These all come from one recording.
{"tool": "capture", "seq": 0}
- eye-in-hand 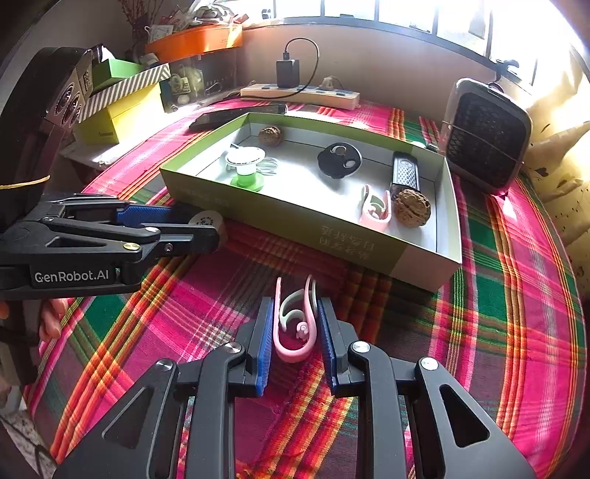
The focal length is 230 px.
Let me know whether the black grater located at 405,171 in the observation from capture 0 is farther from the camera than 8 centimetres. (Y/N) Y
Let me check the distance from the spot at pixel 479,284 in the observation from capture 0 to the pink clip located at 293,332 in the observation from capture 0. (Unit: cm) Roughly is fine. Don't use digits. fifteen centimetres
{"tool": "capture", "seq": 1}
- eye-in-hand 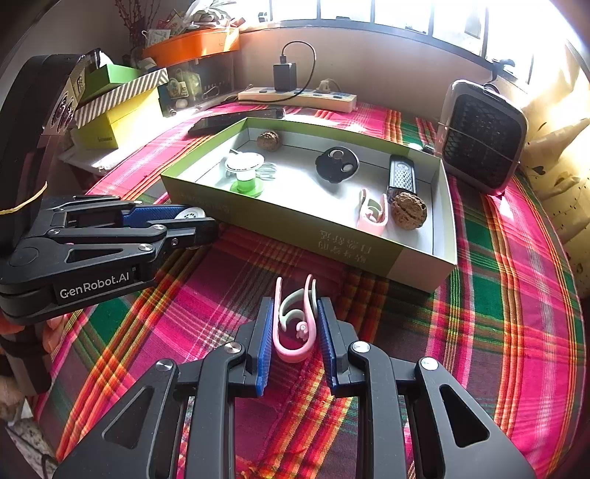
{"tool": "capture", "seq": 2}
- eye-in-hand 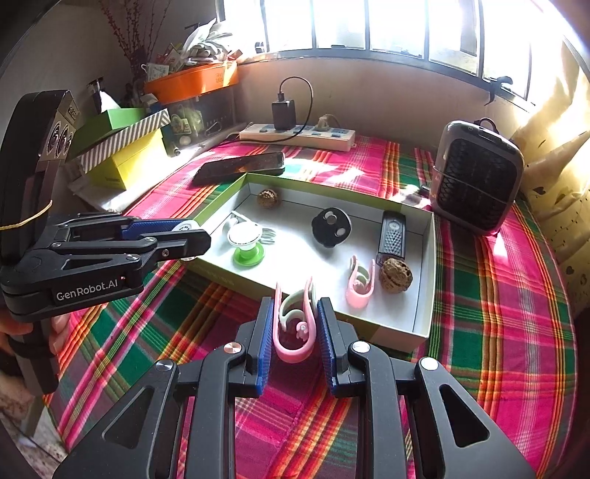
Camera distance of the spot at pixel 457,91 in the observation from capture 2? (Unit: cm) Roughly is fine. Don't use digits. thirty-two centimetres
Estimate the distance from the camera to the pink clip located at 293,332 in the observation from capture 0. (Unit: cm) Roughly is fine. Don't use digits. eleven centimetres
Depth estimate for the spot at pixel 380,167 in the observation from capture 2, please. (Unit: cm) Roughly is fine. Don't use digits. thirty-six centimetres
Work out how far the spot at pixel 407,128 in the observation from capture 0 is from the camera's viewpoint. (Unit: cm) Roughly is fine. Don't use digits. thirty-three centimetres
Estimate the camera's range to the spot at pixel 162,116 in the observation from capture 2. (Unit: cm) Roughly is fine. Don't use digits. thirty-eight centimetres
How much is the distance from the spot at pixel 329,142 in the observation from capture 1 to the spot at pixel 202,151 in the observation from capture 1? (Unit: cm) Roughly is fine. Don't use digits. fourteen centimetres
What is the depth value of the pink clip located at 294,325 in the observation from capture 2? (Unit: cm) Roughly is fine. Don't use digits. eleven centimetres
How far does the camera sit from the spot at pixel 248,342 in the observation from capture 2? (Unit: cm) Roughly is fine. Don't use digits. eight centimetres
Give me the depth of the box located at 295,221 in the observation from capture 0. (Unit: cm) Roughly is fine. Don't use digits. fourteen centimetres
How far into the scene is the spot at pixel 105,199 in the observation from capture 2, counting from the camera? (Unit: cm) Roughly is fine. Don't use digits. thirty-nine centimetres
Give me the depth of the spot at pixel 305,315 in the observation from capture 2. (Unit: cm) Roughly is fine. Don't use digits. eleven centimetres
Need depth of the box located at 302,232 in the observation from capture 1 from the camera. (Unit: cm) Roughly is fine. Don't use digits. fifteen centimetres
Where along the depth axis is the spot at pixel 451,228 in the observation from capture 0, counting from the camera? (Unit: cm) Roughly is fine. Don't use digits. fourteen centimetres
